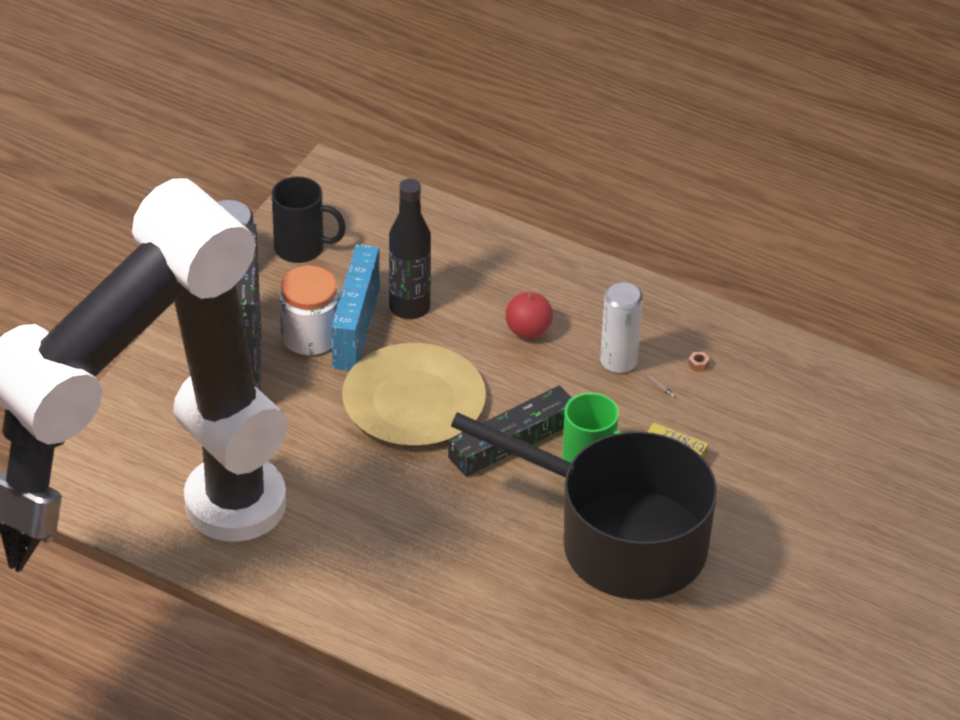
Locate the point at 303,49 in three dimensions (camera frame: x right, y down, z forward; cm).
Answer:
(-34.1, -60.1, 560.7)

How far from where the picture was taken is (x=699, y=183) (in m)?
5.350

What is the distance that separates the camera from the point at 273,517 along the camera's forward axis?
12.719 ft

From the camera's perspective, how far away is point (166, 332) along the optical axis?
13.637 feet

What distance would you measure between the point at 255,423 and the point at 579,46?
81.18 inches

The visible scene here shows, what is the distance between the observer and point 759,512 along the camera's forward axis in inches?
154.75

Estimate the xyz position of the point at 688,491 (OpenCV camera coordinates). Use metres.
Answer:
(0.281, 0.177, 3.903)

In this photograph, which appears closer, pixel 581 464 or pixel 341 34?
pixel 581 464

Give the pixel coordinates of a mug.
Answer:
(301, 220)

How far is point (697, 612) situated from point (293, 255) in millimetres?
867

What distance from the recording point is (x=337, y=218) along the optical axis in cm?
422.1

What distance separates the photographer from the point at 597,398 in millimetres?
3969

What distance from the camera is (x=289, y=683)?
4.501m

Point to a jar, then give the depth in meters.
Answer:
(308, 309), 4.063 meters

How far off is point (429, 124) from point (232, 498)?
173.7 centimetres

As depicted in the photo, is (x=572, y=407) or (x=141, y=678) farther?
(x=141, y=678)

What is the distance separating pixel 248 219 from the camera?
164.04 inches

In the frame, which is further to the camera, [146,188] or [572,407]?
[146,188]

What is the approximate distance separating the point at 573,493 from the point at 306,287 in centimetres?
50.5
